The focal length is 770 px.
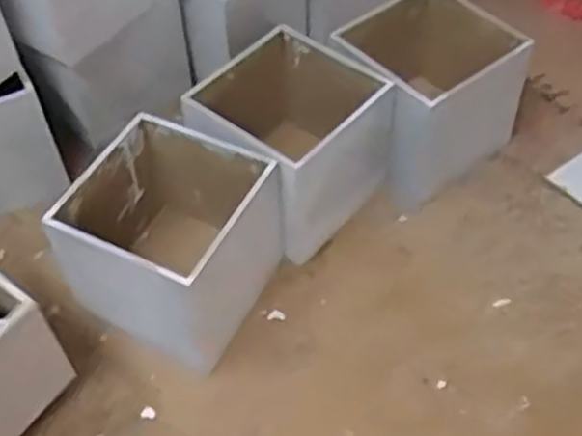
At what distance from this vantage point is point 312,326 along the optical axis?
55.7 cm

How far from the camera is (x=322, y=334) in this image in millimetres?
553

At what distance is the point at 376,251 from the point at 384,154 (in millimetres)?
77

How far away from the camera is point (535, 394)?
1.699 ft

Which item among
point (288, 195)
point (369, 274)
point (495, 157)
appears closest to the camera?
point (288, 195)

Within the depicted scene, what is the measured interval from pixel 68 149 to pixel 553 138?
0.413 m

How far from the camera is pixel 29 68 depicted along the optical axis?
58.0 centimetres

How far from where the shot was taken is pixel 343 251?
1.964ft

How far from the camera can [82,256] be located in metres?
0.510

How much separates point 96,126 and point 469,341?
0.349 m

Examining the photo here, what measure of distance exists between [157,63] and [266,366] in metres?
0.289

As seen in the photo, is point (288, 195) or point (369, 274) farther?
point (369, 274)

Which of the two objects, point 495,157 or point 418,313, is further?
point 495,157

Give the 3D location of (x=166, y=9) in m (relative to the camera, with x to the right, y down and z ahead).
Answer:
(-0.104, -0.174, 0.645)

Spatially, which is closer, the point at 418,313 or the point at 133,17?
the point at 418,313

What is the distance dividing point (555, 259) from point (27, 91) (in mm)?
418

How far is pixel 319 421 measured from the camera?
50.9 centimetres

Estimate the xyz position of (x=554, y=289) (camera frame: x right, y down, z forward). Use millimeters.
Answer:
(194, 53, 567)

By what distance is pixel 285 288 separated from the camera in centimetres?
58.1

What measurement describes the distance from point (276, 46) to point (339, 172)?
121 millimetres

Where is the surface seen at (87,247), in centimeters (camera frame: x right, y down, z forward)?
(-13.3, 1.9, 50.4)

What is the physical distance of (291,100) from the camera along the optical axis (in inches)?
25.49

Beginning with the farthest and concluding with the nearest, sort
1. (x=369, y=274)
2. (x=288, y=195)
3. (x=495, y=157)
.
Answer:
(x=495, y=157)
(x=369, y=274)
(x=288, y=195)
